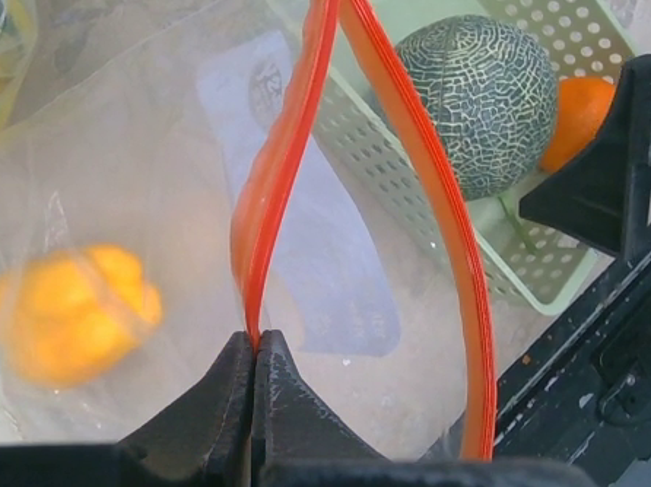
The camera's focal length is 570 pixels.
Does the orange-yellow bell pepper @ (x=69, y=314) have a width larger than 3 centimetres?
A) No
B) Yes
B

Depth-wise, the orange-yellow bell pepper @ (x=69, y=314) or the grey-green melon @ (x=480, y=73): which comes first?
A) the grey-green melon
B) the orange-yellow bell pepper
B

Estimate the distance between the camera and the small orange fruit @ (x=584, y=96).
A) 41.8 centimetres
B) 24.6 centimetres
A

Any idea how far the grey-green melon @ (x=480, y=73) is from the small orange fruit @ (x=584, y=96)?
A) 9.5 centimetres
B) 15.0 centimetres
B

